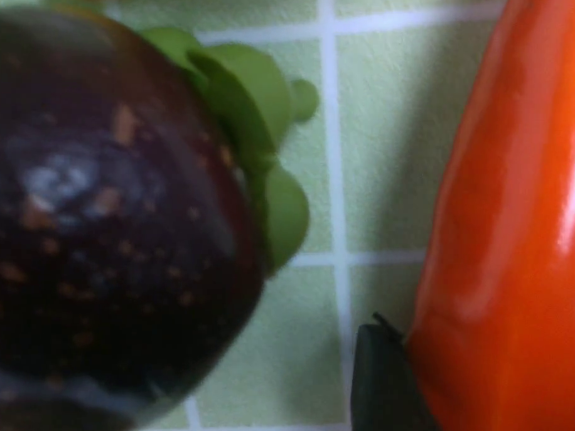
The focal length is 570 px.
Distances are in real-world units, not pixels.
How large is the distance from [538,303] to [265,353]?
0.067 metres

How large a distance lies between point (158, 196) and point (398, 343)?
0.062 meters

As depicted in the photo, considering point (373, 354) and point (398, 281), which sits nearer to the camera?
point (373, 354)

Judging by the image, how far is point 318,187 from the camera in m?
0.120

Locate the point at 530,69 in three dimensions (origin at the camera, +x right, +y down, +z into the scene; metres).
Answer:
(0.036, -0.022, 0.086)

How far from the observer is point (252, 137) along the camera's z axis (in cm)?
8.3

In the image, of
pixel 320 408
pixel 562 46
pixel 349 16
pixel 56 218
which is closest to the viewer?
pixel 56 218

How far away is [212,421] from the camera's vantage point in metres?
0.145

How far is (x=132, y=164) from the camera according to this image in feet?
0.204

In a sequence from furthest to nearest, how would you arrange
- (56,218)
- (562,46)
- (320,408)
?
1. (320,408)
2. (562,46)
3. (56,218)

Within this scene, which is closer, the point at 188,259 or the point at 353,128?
the point at 188,259

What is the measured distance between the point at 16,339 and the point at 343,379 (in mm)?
91

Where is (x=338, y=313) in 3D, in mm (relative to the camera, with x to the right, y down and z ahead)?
(12, 23, 130)

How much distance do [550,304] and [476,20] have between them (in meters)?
0.053

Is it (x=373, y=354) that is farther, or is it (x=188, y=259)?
(x=373, y=354)

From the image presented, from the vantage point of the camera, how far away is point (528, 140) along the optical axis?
0.087 m

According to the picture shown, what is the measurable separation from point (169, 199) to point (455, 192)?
5.3 centimetres

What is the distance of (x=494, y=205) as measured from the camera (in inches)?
3.57

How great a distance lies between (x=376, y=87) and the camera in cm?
11.2

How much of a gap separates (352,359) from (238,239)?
0.237 ft

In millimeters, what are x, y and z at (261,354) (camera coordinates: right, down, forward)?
(-6, 34, 136)

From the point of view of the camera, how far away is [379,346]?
0.342ft

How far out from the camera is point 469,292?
0.094m
